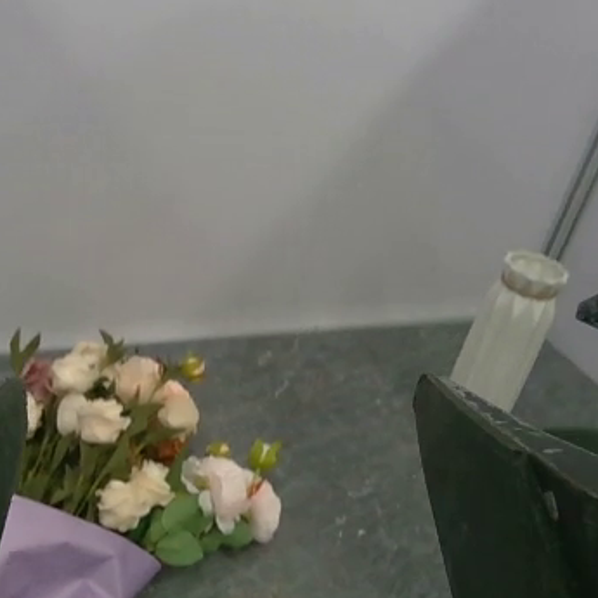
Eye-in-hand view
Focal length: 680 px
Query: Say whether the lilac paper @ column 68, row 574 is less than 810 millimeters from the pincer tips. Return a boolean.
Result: true
